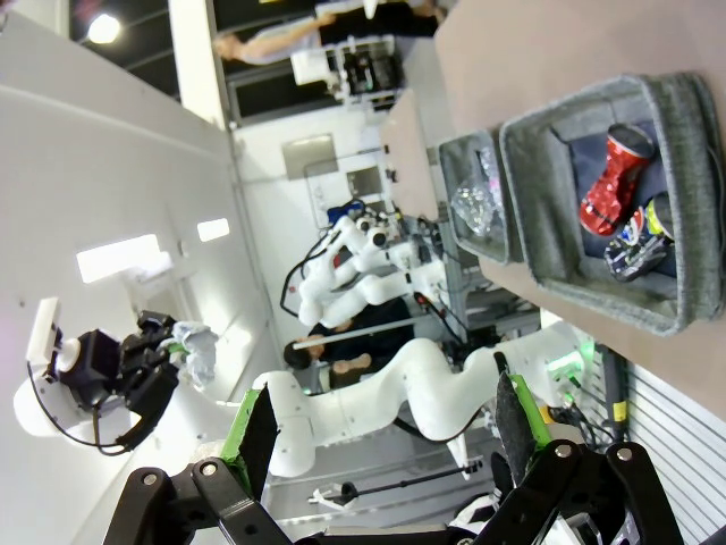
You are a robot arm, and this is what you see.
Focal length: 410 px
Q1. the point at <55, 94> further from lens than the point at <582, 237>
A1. yes

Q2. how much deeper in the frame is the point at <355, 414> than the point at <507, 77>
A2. about 23.7 cm

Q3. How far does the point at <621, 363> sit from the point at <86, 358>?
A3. about 82.7 cm

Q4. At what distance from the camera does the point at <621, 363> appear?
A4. about 65.9 cm

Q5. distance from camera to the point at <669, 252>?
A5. about 33.2 cm

